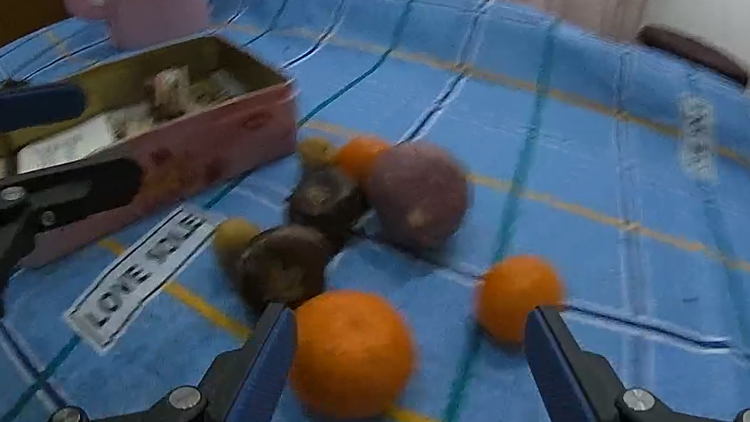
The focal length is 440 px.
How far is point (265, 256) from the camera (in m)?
0.161
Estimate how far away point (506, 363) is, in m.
0.166
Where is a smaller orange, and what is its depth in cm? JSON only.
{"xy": [358, 153], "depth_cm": 23.0}
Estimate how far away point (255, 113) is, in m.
0.236
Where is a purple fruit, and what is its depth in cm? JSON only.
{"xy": [417, 187], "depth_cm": 19.0}
